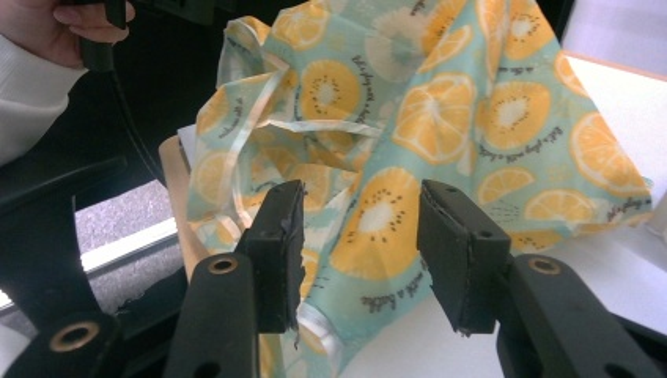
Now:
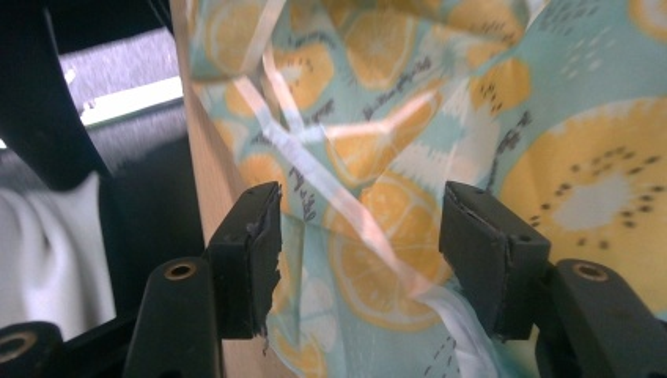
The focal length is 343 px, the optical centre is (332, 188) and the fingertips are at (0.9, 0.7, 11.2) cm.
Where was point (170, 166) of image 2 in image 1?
[166, 298]
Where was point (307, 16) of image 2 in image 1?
[262, 170]
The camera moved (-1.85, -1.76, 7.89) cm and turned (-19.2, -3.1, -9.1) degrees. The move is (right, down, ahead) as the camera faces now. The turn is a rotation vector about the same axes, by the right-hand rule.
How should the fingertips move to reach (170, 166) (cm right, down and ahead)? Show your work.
Same point in image 1: (166, 298)
Lens distortion: small
Without the rotation = (166, 298) rotated by (19.2, 3.1, 9.1) degrees = (188, 155)
Parallax in x = 188 - 170 = 18 px
Pixels from centre = 188 - 332 = -144 px
Depth = (focal length * move right - pixels from centre * move ahead) / parallax = (343 * (-1.85) - (-144) * 7.89) / 18 = (-634.55 - (-1136.16)) / 18 = 501.61 / 18 = 27.9 cm
Right of the camera = (x - centre x) * depth / focal length = (170 - 332) * 27.9 / 343 = -13.2 cm
Down from the camera = (y - centre y) * depth / focal length = (166 - 188) * 27.9 / 343 = -1.8 cm
From the fingertips = (right, down, depth) - fingertips = (-13.2, -1.8, 27.9) - (0.9, 0.7, 11.2) = (-14.1, -2.5, 16.7) cm
Is that point where the fingertips would close? no
